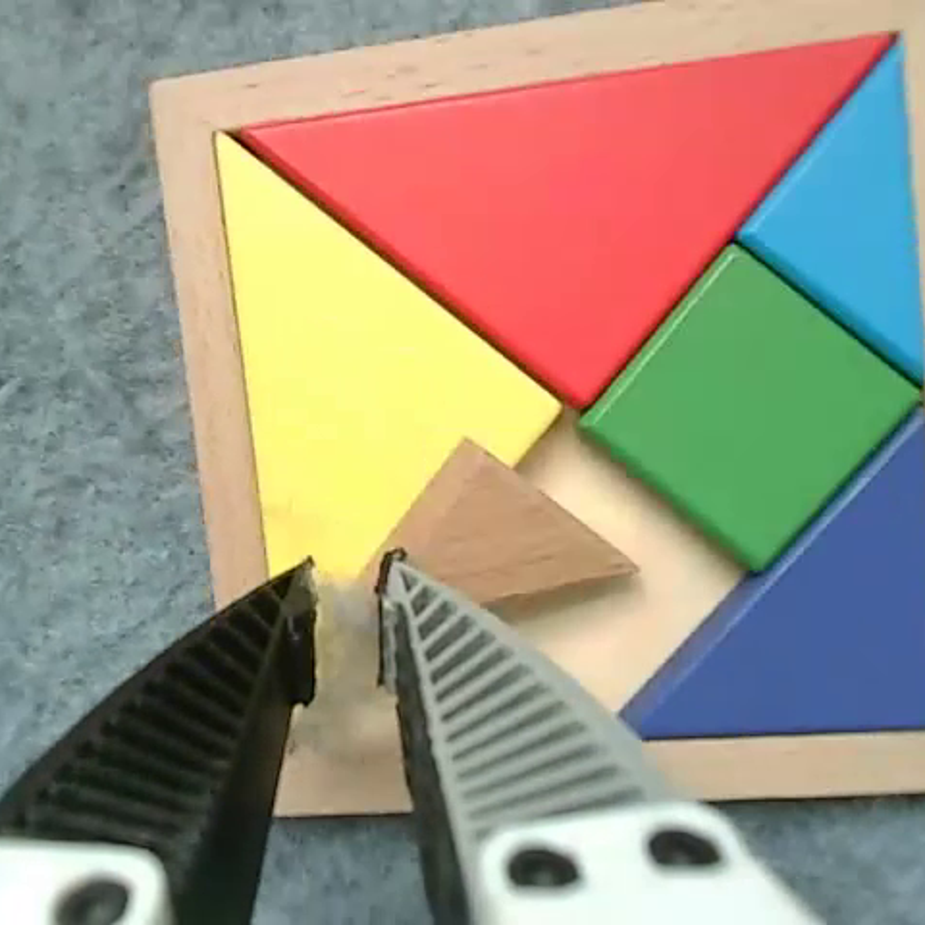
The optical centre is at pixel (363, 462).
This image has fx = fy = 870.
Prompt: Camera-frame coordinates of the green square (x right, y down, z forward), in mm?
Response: (56, -10, 127)

